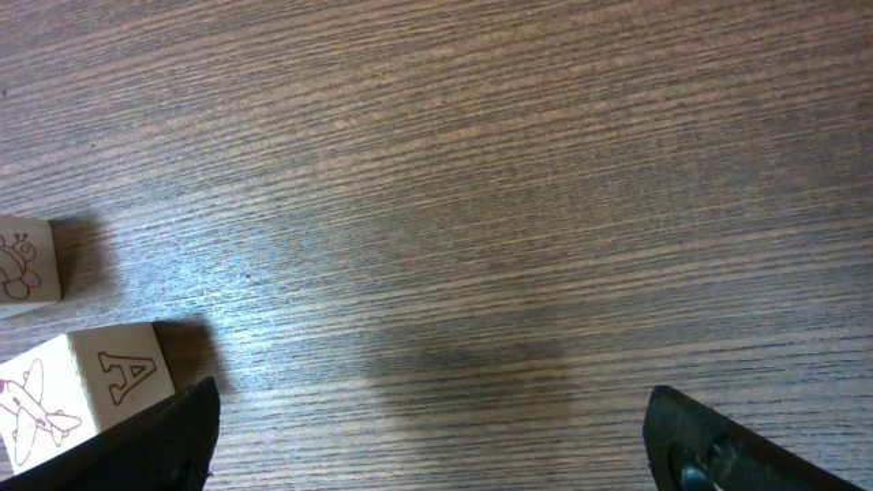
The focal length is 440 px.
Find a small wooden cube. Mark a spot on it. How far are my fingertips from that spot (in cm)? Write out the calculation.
Where the fingertips would meet: at (431, 406), depth ≈ 9.5 cm
Small wooden cube: at (29, 266), depth ≈ 14.4 cm
Forward = object depth − fingertip depth = 14.4 − 9.5 = 4.9 cm
Right of the fingertips ≈ -13.2 cm
Down from the fingertips ≈ -2.7 cm
Distance = √(forward² + right² + down²) = √(4.9² + (-13.2)² + (-2.7)²) = 14.3 cm
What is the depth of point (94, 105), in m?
0.155
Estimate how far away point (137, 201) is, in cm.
14.9
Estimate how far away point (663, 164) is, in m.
0.122
